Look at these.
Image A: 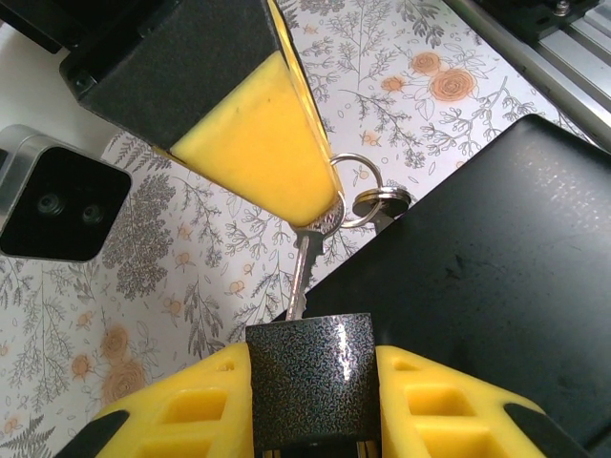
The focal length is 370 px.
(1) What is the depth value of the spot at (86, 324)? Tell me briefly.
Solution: About 36.1 centimetres.
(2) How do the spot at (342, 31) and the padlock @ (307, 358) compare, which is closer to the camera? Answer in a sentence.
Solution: The padlock @ (307, 358) is closer.
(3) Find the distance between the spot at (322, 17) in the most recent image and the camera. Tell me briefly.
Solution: 44.4 centimetres or so.
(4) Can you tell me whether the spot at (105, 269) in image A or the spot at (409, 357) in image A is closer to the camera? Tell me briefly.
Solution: Looks like the spot at (409, 357) in image A.
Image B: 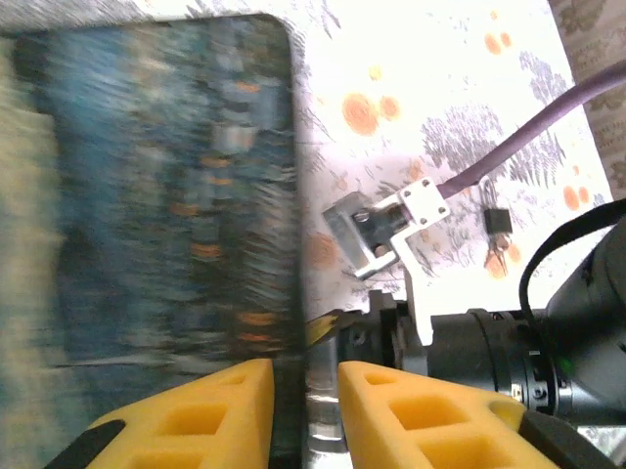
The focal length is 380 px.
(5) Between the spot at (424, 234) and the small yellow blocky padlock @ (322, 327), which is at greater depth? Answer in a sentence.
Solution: I think the spot at (424, 234).
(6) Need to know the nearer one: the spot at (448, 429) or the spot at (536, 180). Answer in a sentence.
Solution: It's the spot at (448, 429).
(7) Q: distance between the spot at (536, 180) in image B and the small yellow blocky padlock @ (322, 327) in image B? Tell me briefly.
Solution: Roughly 42.0 centimetres in a straight line.
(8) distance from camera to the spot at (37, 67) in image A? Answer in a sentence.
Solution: Its depth is about 12.1 centimetres.
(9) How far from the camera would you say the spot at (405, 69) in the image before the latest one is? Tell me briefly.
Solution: Roughly 37.1 centimetres.
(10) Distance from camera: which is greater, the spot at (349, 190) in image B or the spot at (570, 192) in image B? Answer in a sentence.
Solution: The spot at (570, 192) in image B is further away.
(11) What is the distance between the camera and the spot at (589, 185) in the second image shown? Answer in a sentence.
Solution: Its depth is about 56.5 centimetres.
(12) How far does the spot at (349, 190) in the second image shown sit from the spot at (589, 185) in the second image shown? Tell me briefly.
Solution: roughly 44.9 centimetres
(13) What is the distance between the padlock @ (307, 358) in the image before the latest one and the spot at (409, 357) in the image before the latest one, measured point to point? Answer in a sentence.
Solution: They're about 2.3 centimetres apart.
